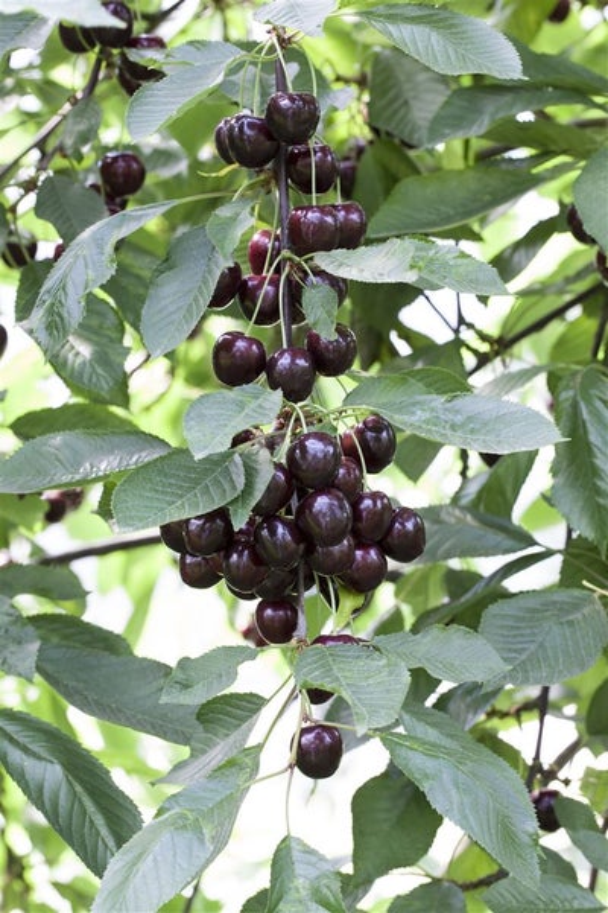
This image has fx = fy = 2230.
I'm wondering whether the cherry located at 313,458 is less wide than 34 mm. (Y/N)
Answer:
Y
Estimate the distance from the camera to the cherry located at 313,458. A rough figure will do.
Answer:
Approx. 911 mm
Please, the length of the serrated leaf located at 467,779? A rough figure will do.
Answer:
Approx. 92 mm
